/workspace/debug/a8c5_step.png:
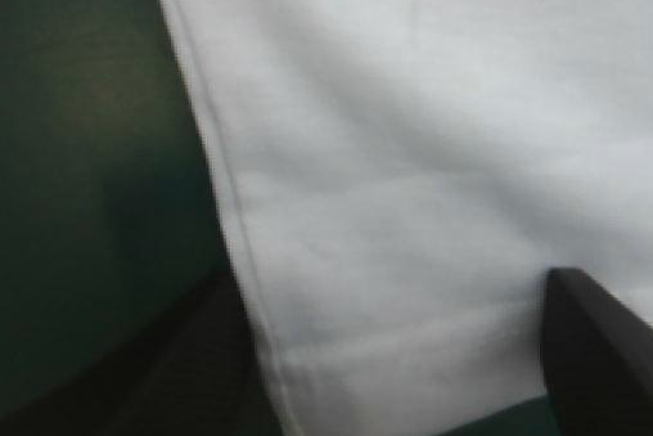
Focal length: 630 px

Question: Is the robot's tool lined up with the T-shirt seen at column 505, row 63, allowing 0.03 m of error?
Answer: No.

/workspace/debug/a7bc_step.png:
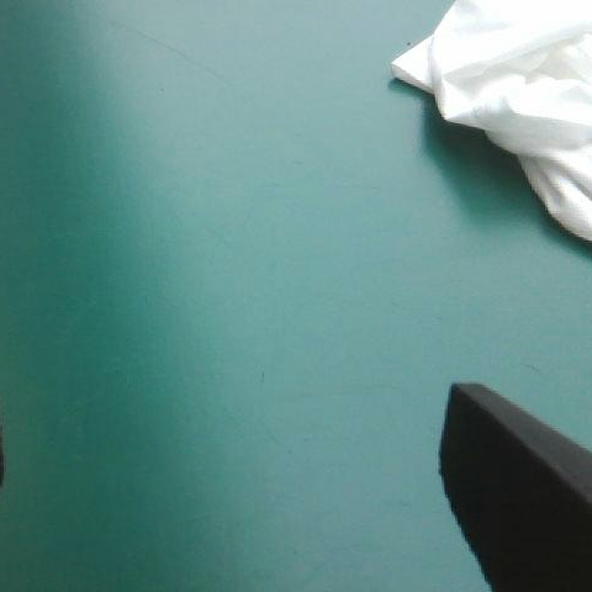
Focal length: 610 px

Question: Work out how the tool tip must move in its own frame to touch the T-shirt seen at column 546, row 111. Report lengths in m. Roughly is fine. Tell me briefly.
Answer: 0.16 m right, 0.04 m up and 0.21 m forward.

